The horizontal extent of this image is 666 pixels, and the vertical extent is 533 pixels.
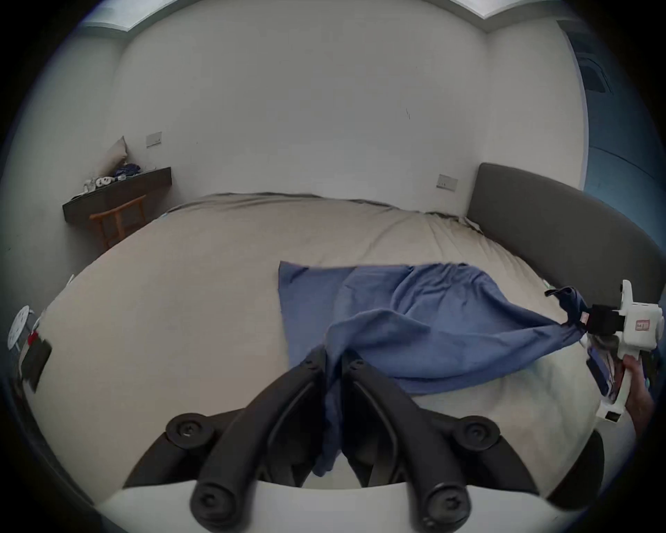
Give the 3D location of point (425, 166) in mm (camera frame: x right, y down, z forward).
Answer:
(634, -695, 1146)

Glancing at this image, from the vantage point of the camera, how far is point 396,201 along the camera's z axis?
4.204ft

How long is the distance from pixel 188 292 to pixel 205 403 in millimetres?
254

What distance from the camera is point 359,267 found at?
1.616ft

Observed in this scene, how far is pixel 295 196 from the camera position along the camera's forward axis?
117.5cm

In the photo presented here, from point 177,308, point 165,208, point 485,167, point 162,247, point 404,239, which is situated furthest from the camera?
point 165,208

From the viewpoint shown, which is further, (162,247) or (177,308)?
(162,247)

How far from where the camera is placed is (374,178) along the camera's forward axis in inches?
47.03

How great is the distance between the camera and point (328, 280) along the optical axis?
421mm

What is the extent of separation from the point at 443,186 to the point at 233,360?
1540 mm

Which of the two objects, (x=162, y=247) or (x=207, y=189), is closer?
(x=162, y=247)

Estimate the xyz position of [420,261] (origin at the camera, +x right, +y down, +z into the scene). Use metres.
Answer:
(0.273, -0.017, 0.581)

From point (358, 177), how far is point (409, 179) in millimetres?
356

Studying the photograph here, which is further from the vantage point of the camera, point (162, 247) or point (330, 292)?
point (162, 247)

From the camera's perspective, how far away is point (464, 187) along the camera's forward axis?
1.214 m

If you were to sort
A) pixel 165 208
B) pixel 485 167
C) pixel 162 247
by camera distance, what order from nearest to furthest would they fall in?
1. pixel 162 247
2. pixel 485 167
3. pixel 165 208

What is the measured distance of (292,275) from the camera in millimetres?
428

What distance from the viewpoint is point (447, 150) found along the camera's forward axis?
107.9 centimetres

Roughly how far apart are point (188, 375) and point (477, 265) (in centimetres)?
86.8

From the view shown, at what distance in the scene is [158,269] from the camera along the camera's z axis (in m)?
0.394

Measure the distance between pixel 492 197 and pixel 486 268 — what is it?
31.06 inches

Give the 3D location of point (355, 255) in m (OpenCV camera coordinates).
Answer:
(0.064, -0.034, 0.570)

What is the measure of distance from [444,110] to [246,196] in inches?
57.32
